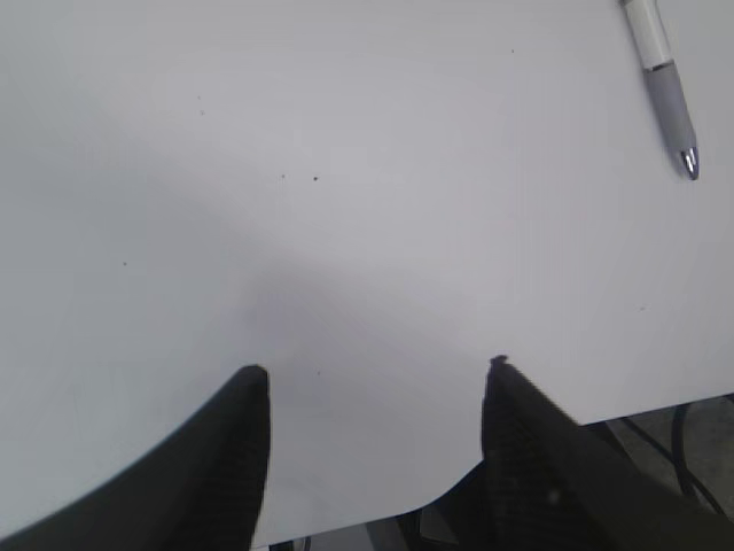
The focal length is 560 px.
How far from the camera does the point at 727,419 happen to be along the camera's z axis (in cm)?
28.4

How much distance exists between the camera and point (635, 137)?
0.239 m

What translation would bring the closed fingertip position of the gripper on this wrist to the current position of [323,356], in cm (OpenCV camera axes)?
(-1.9, 0.8, 10.5)

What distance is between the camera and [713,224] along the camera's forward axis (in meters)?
0.252

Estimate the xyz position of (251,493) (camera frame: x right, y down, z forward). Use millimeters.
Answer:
(-21, 43, 104)

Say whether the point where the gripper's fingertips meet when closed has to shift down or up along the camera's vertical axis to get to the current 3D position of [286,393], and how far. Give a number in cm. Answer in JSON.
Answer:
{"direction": "down", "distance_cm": 2.3}

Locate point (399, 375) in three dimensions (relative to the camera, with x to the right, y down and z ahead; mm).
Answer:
(14, 49, 233)

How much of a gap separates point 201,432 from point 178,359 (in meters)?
0.134

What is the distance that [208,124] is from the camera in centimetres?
20.5

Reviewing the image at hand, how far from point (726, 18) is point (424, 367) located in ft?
0.640

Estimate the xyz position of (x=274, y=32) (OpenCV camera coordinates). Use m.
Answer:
(-0.033, -0.081, 0.206)

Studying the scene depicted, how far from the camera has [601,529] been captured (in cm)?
6.6

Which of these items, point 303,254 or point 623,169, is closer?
point 303,254

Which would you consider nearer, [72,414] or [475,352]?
[72,414]

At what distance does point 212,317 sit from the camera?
0.215 metres

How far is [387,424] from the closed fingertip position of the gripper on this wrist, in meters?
0.120

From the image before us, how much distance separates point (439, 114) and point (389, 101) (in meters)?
0.021

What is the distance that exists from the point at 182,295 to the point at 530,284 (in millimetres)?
141

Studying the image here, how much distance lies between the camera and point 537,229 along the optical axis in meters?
0.236

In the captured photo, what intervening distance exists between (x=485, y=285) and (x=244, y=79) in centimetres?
12.4

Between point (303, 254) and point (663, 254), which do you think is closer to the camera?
point (303, 254)

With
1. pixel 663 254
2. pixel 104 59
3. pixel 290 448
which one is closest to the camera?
pixel 104 59

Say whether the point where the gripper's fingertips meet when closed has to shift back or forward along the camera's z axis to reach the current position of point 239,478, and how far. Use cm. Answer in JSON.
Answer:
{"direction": "back", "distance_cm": 2.6}

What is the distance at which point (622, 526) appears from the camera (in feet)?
0.214

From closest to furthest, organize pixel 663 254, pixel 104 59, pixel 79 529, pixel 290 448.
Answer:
pixel 79 529
pixel 104 59
pixel 290 448
pixel 663 254

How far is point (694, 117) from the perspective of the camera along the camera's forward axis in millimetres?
244
